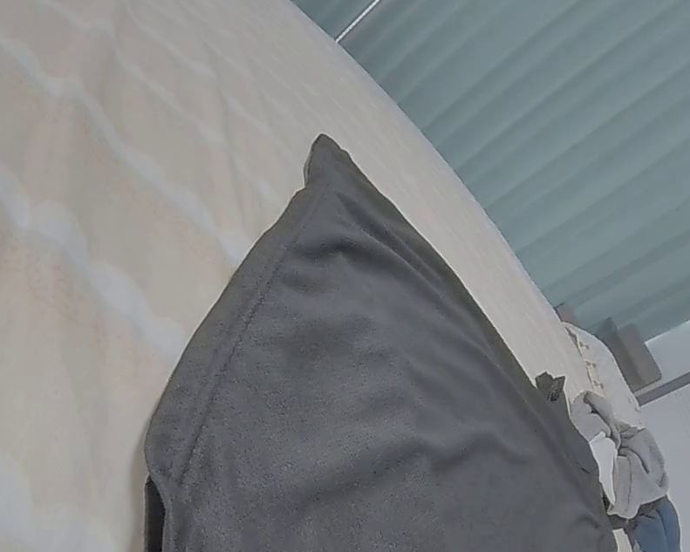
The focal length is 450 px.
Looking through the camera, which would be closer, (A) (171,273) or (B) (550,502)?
(A) (171,273)

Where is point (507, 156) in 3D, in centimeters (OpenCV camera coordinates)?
(58.5, -44.3, 171.2)

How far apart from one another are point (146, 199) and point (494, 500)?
0.864 feet

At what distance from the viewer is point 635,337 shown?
190.8 centimetres

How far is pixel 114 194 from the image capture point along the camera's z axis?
6.63 inches

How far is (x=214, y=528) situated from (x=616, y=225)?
2.014 metres

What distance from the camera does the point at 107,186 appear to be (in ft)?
0.551

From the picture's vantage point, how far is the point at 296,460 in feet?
0.493

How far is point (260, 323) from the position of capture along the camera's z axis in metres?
0.183

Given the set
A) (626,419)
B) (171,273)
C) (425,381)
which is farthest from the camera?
(626,419)

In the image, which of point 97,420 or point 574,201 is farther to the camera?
point 574,201

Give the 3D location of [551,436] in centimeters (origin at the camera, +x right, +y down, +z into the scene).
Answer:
(24.1, 16.4, 49.0)

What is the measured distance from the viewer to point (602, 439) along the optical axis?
70.4cm

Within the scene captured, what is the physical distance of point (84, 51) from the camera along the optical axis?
0.733 feet

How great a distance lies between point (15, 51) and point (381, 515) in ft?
0.867

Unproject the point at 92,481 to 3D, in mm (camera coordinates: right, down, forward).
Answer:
(-62, 49, 93)

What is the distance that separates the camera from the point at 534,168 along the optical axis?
1.720m

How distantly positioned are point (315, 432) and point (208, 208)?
116 millimetres

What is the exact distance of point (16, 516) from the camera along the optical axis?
0.074m

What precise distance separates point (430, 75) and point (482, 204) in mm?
498

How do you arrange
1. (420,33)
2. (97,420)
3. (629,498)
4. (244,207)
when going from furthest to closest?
(420,33), (629,498), (244,207), (97,420)

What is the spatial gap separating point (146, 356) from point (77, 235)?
4.9cm

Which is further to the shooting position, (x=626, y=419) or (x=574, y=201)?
(x=574, y=201)
